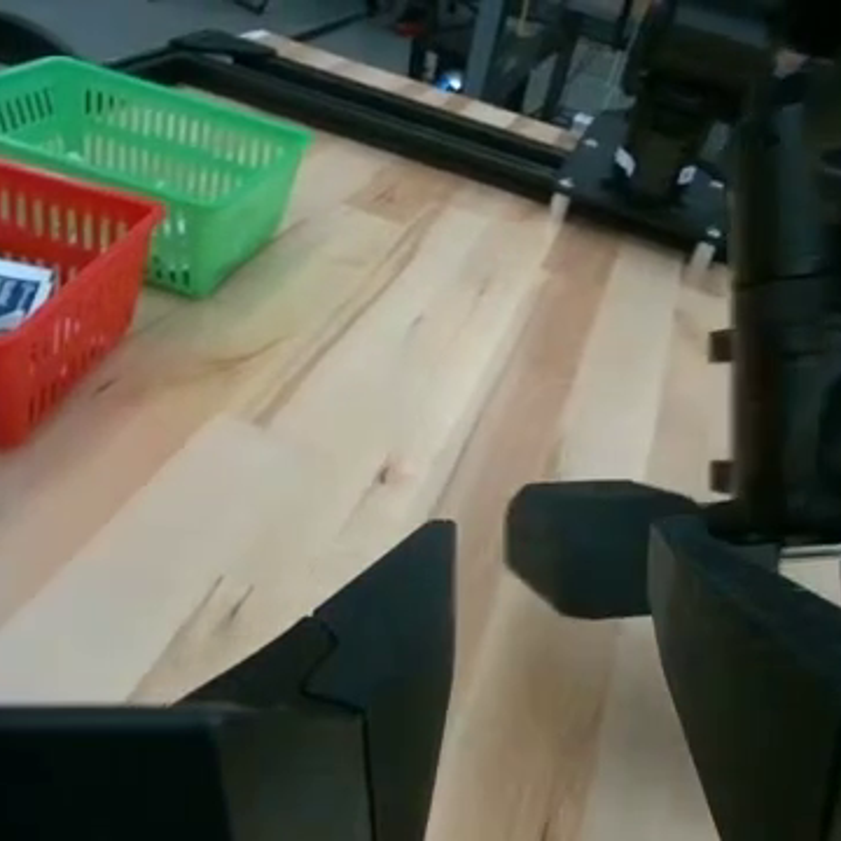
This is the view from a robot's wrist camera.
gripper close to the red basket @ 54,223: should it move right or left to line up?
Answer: left
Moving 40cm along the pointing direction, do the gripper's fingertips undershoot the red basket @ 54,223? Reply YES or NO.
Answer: NO
